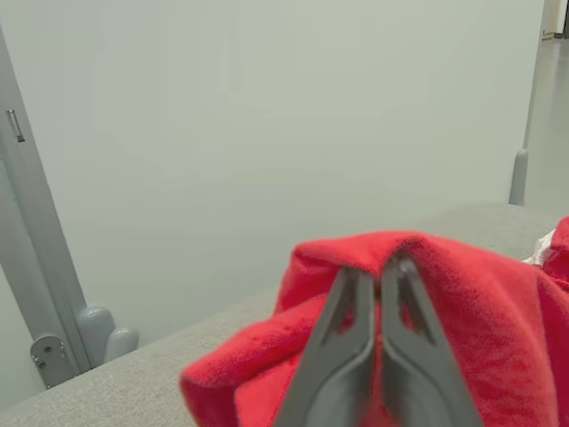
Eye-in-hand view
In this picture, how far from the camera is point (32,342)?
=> 635 mm.
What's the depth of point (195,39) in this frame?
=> 644 mm.
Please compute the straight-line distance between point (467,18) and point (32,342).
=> 852 mm.
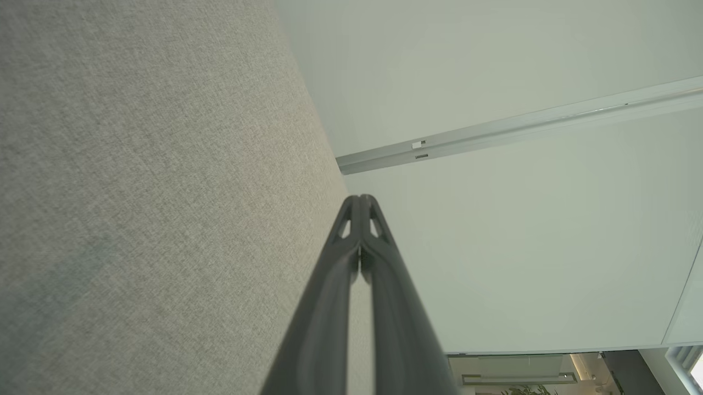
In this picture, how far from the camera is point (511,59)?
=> 540 mm.
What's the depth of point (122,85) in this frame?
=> 140 mm.
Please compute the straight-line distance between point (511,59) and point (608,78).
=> 202 mm.
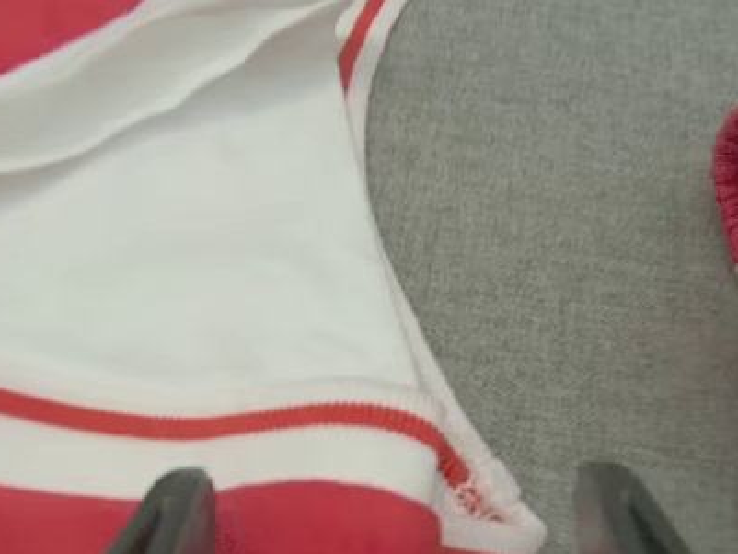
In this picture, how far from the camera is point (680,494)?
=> 136 mm.
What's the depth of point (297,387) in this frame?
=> 135 mm.
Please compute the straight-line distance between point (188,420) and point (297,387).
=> 17 mm.
